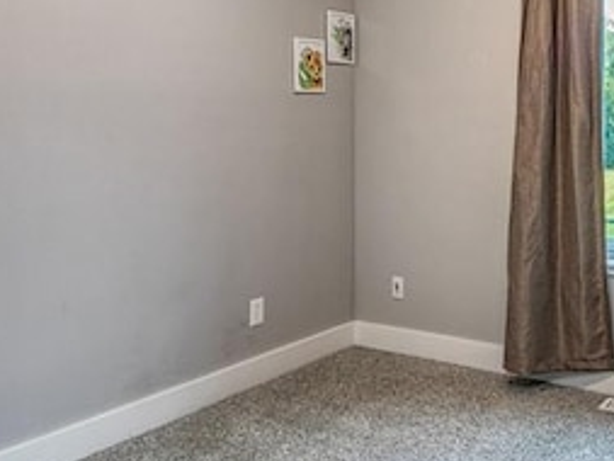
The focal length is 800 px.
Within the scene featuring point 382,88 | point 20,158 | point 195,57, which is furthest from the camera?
point 382,88

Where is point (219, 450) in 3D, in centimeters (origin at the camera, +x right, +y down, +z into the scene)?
(-31, 85, 321)

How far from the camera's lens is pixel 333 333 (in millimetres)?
4376

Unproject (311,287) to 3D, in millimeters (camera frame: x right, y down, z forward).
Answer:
(43, 297, 4242)

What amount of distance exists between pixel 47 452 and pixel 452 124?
2.29 metres

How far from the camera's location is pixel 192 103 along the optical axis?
3.61 meters

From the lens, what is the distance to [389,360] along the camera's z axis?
420 cm

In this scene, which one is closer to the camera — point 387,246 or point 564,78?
point 564,78

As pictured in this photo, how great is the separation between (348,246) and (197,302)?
3.44 ft

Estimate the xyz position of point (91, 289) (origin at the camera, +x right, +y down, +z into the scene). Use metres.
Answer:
(-0.79, 0.23, 3.29)

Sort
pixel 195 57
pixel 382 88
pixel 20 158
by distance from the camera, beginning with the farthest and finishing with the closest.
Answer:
pixel 382 88 > pixel 195 57 > pixel 20 158

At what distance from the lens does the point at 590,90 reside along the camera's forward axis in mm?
3347

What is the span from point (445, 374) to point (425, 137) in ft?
4.03

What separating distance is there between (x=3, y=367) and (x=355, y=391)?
57.1 inches

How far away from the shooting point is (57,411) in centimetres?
320

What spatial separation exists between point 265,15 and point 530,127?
1.35m

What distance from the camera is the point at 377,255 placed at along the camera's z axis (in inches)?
173

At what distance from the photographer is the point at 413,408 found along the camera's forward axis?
3483mm

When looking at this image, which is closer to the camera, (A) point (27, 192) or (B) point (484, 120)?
(A) point (27, 192)

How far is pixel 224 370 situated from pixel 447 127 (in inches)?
63.0

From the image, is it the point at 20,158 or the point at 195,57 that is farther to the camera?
the point at 195,57

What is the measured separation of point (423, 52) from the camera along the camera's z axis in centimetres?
410

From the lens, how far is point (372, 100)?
14.2 ft
